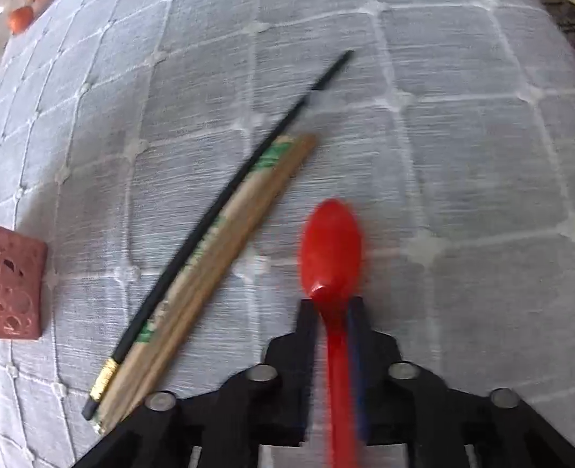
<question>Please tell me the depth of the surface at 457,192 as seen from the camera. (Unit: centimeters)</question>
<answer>around 12.2 cm</answer>
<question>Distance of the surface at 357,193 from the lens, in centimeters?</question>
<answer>around 13.4 cm</answer>
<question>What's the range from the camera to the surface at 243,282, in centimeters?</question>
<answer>around 13.8 cm</answer>
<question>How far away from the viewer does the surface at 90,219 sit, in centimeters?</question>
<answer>around 17.0 cm</answer>
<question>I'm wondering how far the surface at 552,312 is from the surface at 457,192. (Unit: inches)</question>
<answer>around 2.6 in</answer>
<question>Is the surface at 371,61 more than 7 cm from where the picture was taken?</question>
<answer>yes</answer>
